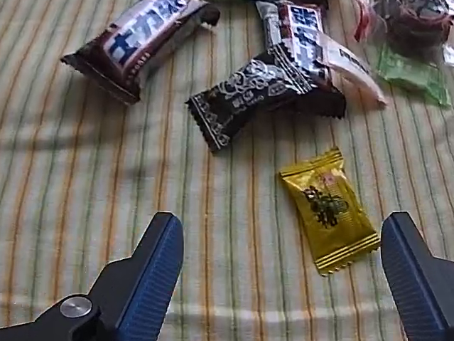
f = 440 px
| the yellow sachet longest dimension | 0.045 meters. |
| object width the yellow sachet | 0.024 meters. |
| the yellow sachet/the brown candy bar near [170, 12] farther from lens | The brown candy bar. |
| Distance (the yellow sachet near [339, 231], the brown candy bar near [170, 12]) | 0.122 meters. |
